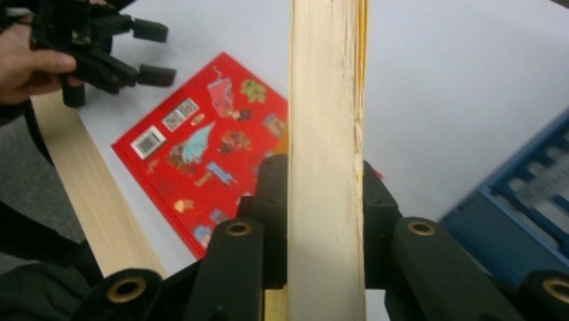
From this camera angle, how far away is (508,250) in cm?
20.7

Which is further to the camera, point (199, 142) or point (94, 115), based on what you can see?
point (94, 115)

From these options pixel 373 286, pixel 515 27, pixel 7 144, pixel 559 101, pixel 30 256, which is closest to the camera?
pixel 373 286

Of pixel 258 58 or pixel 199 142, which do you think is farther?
pixel 258 58

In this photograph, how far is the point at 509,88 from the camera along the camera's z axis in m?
0.31

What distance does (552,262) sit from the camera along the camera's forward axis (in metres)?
0.18

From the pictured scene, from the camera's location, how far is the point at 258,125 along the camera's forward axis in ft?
1.08

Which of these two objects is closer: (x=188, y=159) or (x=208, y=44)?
(x=188, y=159)

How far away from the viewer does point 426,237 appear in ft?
0.23

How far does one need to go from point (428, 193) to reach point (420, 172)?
0.85 inches

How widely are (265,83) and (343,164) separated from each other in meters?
0.31

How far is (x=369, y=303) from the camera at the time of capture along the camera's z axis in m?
0.26

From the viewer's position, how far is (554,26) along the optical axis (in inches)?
12.93

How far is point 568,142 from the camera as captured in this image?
22.6 cm

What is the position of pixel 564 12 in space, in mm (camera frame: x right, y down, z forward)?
(302, -161, 333)

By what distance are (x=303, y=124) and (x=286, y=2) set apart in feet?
1.29

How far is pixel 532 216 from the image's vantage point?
260 mm

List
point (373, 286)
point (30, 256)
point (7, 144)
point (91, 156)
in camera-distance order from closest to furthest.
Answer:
1. point (373, 286)
2. point (91, 156)
3. point (30, 256)
4. point (7, 144)

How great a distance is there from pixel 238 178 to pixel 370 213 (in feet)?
0.80

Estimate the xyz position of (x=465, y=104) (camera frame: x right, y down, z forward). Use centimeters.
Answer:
(18.3, -5.7, 31.1)

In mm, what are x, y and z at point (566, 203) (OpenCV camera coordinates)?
(236, 36, 259)

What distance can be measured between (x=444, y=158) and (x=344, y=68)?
0.855 feet

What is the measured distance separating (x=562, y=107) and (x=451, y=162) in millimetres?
120
